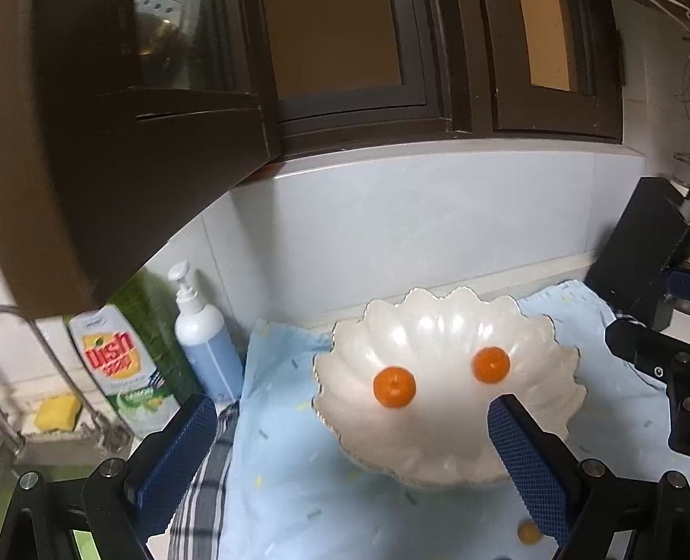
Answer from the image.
Q: Could you tell me how far apart pixel (x=557, y=411) and pixel (x=158, y=150) really are?
Options: 19 centimetres | 37 centimetres | 71 centimetres
A: 37 centimetres
Q: Quick one: pixel (x=130, y=413) nearer the lens than pixel (x=158, y=150)?
Options: No | Yes
A: No
Q: Which has the larger depth value, pixel (x=524, y=514) or pixel (x=319, y=80)?
Options: pixel (x=319, y=80) | pixel (x=524, y=514)
A: pixel (x=319, y=80)
